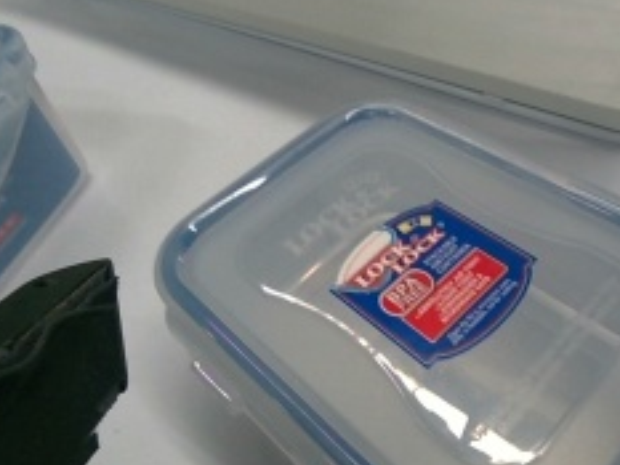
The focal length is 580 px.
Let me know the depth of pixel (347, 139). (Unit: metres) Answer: roughly 0.173 m
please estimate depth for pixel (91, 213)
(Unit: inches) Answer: roughly 9.9 in
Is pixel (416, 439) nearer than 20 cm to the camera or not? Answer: yes
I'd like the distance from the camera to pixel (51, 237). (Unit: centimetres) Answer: roughly 24.6 cm
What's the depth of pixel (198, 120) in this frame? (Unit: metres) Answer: roughly 0.281 m
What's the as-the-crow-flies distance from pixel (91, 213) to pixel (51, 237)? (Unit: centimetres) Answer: roughly 1.8 cm
